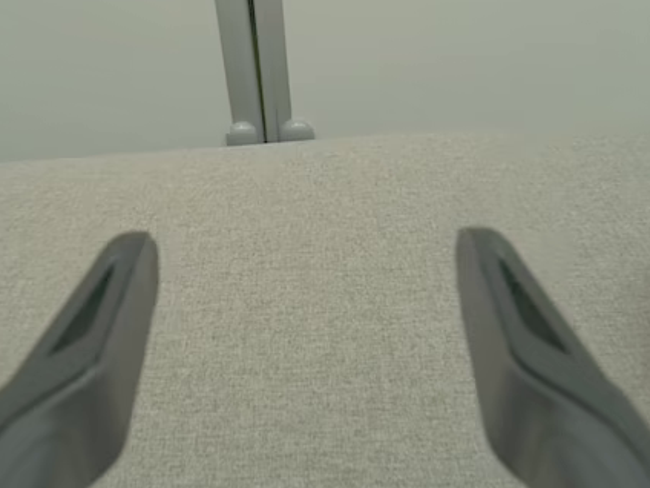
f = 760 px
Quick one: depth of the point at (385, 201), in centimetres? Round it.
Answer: 46 centimetres
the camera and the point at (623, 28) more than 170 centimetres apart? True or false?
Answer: False
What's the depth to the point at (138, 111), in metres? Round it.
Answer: 0.90 metres
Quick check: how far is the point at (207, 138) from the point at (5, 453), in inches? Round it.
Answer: 34 inches
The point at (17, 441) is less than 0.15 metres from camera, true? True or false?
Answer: True
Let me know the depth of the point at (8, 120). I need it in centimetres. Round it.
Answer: 90 centimetres
